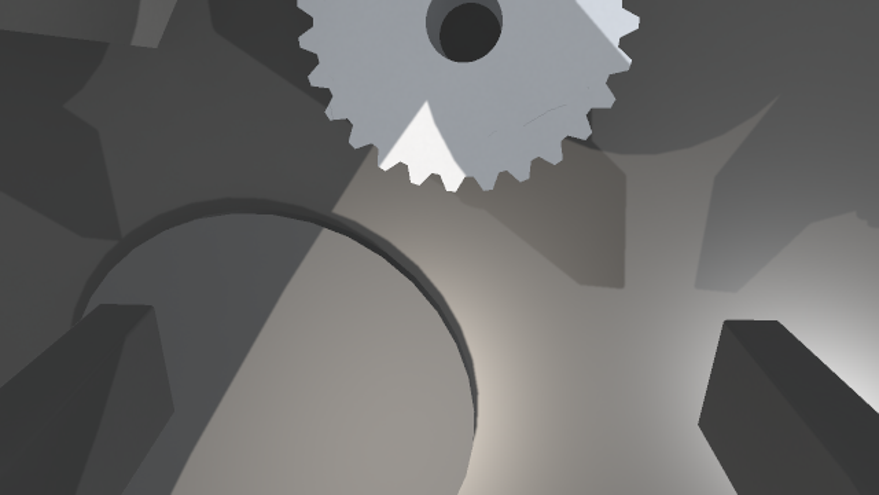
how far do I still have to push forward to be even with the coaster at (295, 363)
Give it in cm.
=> 2.8 centimetres more.
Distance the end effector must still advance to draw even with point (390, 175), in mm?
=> That'd be 37 millimetres.
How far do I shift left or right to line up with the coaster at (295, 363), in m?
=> 0.032 metres to the left or so.
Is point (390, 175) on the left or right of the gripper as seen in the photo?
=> Should be left.
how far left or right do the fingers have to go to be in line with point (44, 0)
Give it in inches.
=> Best guess: 2.3 inches to the left.
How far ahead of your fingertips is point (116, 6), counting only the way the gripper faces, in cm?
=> Roughly 2.8 centimetres ahead of the tips.
